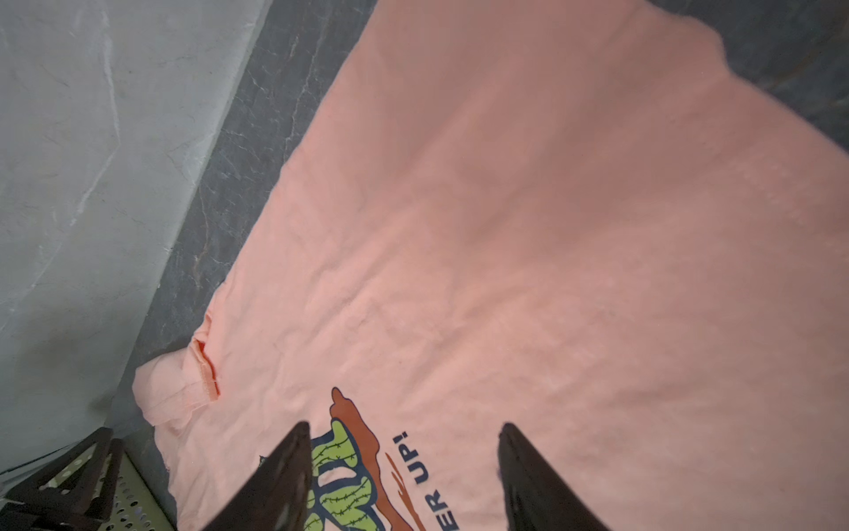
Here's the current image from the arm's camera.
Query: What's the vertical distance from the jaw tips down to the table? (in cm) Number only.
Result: 8.9
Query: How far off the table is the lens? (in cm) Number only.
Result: 16.4
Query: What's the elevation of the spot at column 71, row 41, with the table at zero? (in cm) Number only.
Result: 9.0
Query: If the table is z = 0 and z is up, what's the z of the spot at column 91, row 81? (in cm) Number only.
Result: 7.7
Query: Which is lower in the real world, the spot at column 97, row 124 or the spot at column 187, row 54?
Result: spot at column 187, row 54
